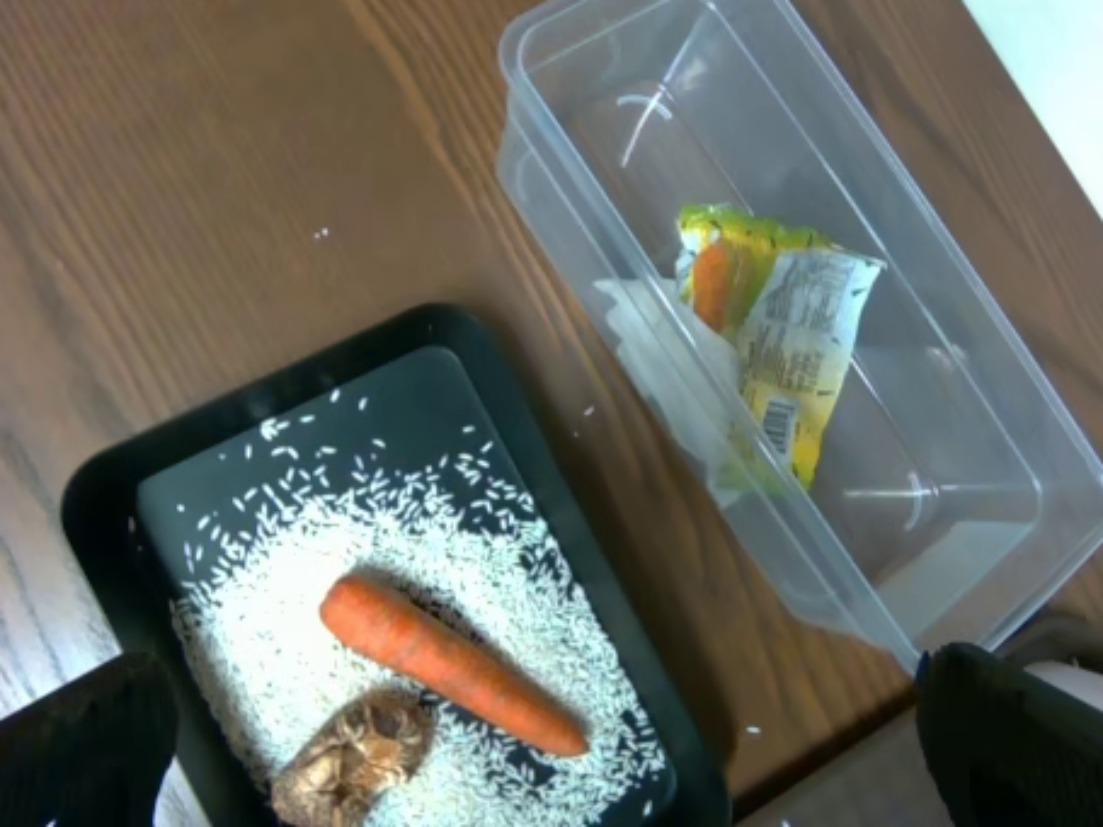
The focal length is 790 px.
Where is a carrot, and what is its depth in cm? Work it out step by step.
Position in the image: (374, 617)
Endpoints: (329, 596), (581, 731)
Size in pixels = sqrt((581 - 329)**2 + (731 - 596)**2) = 286 px
Physical size ~ 12.9 cm
Distance = focal length * physical size / size in pixels = 790 * 12.9 / 286 = 35.6 cm
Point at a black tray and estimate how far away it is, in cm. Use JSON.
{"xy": [124, 559], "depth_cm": 33.5}
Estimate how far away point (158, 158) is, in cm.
37.3
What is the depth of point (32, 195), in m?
0.358
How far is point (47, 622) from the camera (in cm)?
33.3
